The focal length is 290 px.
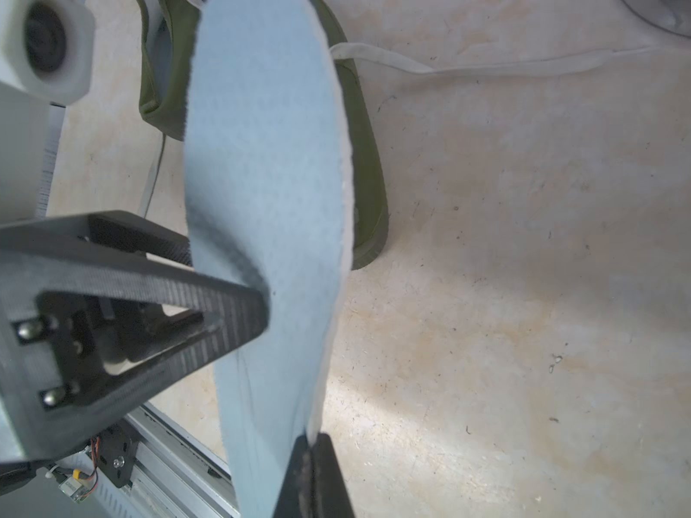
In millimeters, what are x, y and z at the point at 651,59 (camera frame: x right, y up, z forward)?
(179, 110, 200)

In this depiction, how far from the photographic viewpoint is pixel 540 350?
204 mm

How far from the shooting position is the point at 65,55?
3.37 inches

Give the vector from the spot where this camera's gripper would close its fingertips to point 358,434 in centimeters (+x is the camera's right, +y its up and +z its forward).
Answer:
(1.9, -8.1, 14.6)

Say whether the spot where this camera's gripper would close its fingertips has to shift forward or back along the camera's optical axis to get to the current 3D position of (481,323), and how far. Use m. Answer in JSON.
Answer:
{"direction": "forward", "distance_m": 0.124}

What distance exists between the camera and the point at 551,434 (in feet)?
0.647

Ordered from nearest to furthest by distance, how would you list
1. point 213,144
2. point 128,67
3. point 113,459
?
point 213,144
point 113,459
point 128,67

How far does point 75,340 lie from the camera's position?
85 mm

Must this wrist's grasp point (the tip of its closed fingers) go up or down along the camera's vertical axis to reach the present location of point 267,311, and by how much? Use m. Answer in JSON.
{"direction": "up", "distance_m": 0.038}

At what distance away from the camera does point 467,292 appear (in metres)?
0.221

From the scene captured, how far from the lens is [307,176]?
7.5 cm

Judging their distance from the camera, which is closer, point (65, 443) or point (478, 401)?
point (65, 443)

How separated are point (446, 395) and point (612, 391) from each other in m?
0.093

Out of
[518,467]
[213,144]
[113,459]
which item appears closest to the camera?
[213,144]

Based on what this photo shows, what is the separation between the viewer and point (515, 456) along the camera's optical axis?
20.2 centimetres

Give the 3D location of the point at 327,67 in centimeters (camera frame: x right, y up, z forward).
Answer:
(-0.5, 4.0, 6.7)

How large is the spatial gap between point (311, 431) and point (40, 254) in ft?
0.286

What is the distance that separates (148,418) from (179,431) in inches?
2.09

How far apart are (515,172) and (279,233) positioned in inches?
7.70

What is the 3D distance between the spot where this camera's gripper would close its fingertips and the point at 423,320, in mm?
153

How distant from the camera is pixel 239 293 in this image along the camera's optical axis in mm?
93

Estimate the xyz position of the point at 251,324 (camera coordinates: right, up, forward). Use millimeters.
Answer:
(-33, -21, 96)

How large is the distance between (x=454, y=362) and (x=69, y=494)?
54.4 cm

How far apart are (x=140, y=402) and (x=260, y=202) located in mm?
74

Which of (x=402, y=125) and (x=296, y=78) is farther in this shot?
(x=402, y=125)

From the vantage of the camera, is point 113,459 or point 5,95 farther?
point 113,459

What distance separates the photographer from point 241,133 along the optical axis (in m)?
0.088
